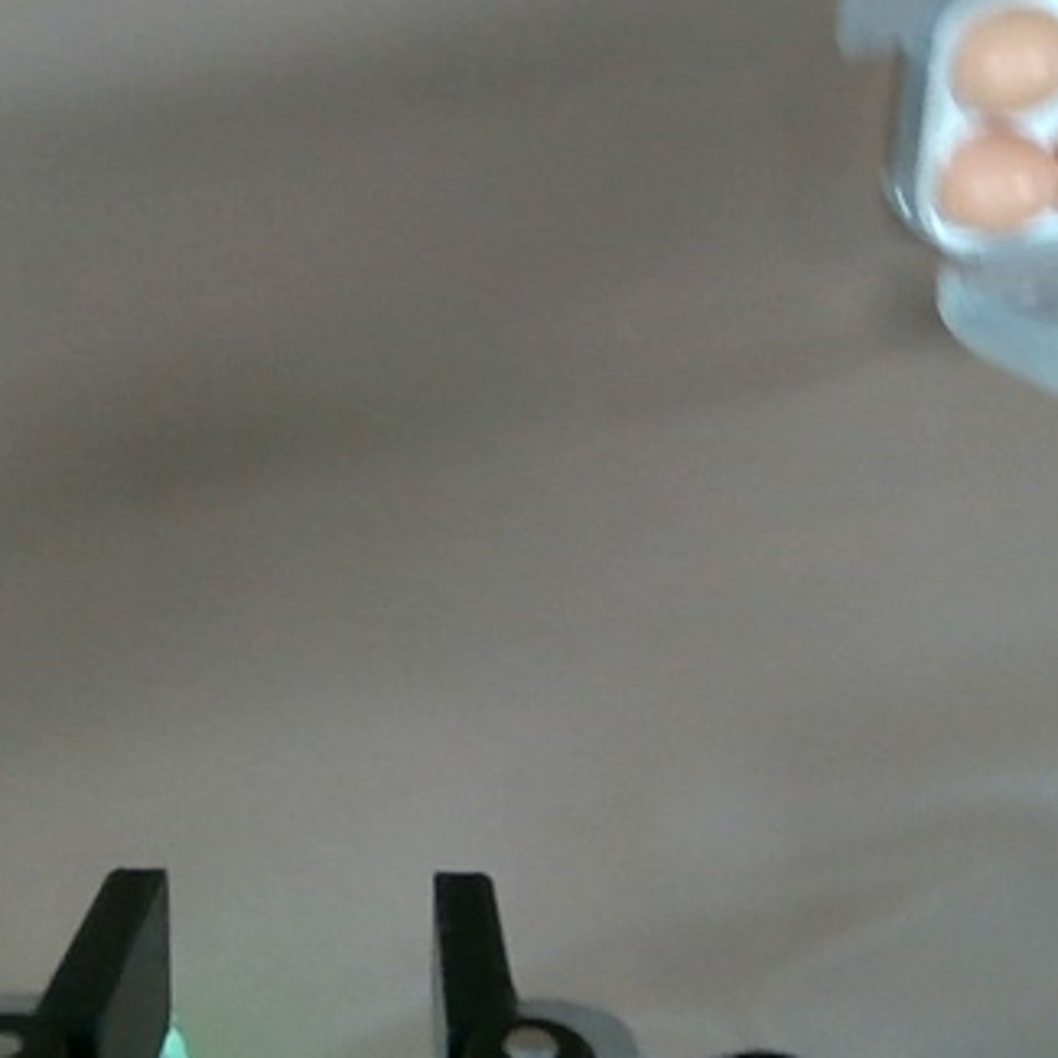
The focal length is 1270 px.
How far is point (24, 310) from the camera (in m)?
0.463
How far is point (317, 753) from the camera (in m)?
0.586
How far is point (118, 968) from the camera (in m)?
0.138
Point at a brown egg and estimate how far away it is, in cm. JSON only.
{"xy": [1014, 60], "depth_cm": 45.4}
